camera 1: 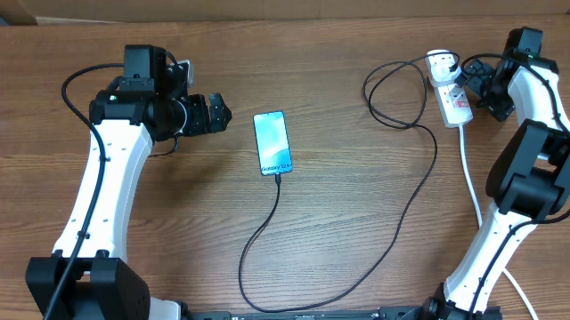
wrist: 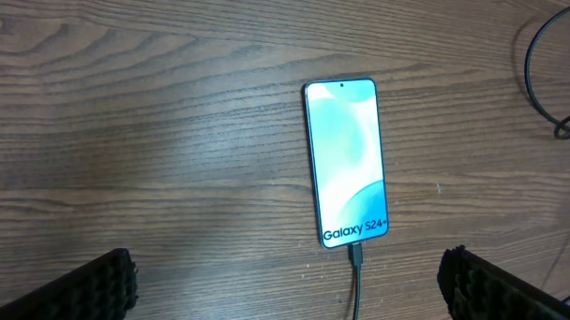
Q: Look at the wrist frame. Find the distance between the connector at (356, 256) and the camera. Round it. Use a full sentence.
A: Looking through the camera, the connector at (356, 256) is about 30 cm away.
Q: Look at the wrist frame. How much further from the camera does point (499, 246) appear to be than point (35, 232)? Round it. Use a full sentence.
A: The camera's distance to point (499, 246) is greater than its distance to point (35, 232) by 16 cm.
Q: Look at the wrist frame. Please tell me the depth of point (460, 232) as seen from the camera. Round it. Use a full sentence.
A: The picture puts point (460, 232) at a depth of 35 cm.
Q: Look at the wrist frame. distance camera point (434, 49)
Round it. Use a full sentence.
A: The depth of point (434, 49) is 33 cm.
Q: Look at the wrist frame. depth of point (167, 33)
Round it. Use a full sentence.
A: The z-distance from the camera to point (167, 33) is 24 cm.
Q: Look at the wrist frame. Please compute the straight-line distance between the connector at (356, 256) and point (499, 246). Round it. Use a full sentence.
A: From the connector at (356, 256) to point (499, 246) it is 21 cm.
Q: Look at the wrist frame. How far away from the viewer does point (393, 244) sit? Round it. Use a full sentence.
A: Point (393, 244) has a depth from the camera of 32 cm.
